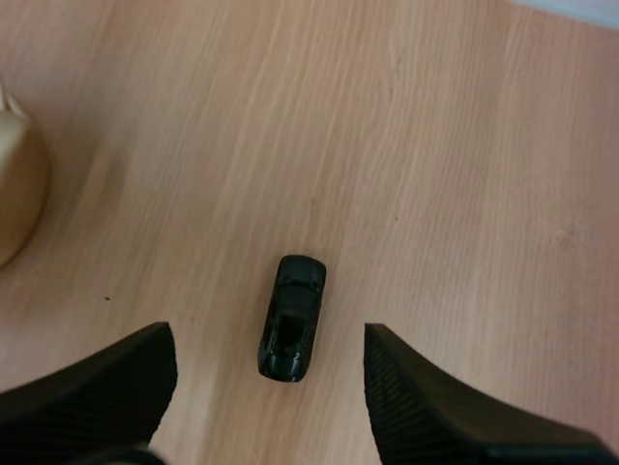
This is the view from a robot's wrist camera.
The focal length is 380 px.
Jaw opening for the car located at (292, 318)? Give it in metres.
It measures about 0.027m.
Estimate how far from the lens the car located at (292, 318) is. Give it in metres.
Approximately 0.197m.
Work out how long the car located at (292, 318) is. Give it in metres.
It's 0.067m long.
